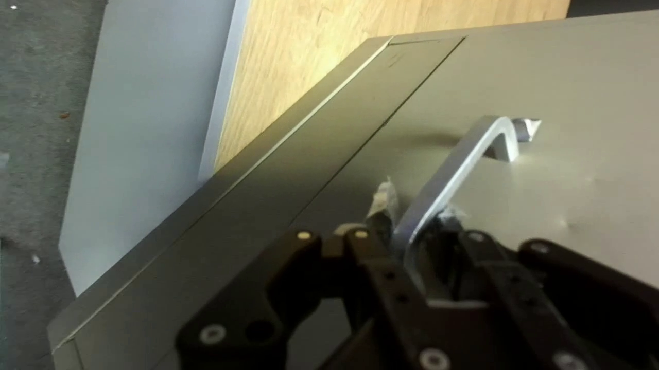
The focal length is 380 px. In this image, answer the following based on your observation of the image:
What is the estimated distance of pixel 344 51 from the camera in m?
0.406

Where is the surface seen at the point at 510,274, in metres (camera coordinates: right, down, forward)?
(0.047, 0.023, 0.099)

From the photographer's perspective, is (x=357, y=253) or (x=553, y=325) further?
(x=357, y=253)

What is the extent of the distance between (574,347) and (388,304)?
0.036 metres

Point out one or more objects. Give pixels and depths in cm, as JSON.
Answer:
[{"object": "handle", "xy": [456, 170], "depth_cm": 15.1}]

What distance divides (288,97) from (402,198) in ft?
0.734

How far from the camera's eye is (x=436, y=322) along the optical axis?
0.257 ft

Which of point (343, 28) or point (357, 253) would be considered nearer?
point (357, 253)

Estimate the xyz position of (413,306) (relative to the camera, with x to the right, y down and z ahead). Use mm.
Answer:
(18, 27, 85)

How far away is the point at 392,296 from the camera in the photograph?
0.089m

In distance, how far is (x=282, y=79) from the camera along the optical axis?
0.370 metres

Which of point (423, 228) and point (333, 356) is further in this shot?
point (423, 228)

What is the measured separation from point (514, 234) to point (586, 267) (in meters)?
0.046

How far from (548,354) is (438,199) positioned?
78mm

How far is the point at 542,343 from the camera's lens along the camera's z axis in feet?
0.239

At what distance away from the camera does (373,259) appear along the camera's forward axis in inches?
4.24

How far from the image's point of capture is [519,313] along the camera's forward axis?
0.273 feet

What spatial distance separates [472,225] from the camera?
6.42 inches
